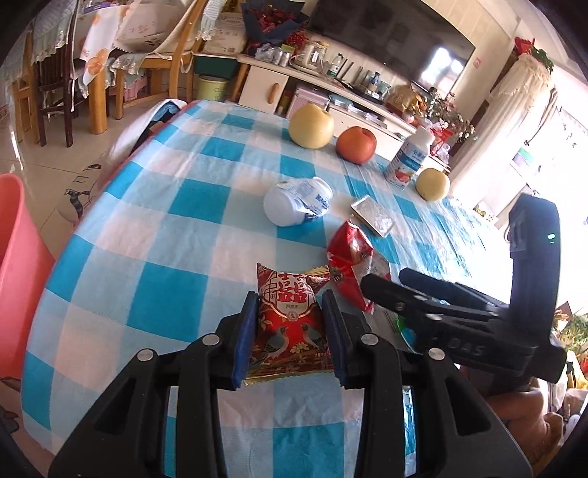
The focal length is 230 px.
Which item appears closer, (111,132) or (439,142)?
(111,132)

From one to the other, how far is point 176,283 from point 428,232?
1.308 ft

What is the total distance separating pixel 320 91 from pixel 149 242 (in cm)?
149.5

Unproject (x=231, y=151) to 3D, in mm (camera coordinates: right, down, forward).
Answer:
(-84, -126, 295)

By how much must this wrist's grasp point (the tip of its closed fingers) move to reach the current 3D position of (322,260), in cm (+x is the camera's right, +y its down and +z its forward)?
(3.3, -1.4, 9.6)

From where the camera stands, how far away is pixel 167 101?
28.7 cm

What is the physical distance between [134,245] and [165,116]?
0.28m

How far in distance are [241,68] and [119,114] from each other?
847 mm

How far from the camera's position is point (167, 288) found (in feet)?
0.50

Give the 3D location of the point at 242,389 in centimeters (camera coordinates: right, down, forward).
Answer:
(-3.3, 10.2, 12.8)

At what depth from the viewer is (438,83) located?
1179 millimetres

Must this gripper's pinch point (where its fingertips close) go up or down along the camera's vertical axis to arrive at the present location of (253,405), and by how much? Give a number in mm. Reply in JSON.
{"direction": "down", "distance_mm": 78}

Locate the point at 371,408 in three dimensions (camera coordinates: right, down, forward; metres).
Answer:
(0.022, 0.046, 0.046)

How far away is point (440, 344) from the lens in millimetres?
91

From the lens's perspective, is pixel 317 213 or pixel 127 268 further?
pixel 317 213

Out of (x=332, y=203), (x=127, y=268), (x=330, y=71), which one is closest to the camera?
(x=127, y=268)

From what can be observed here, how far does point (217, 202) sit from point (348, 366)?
203mm

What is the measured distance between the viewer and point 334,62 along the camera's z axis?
1189 mm

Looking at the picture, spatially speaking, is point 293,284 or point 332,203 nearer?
point 293,284

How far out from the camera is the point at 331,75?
1244mm

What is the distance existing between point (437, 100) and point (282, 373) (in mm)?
2050

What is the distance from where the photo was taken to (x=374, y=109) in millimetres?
1244

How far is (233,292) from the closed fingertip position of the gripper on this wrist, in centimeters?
6.2

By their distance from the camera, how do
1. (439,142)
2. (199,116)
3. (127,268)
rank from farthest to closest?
(439,142) > (199,116) > (127,268)

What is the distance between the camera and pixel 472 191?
1.50 metres

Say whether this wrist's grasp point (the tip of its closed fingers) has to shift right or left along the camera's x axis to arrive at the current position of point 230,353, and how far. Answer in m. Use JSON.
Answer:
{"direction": "left", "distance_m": 0.021}

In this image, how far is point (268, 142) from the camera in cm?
34.7
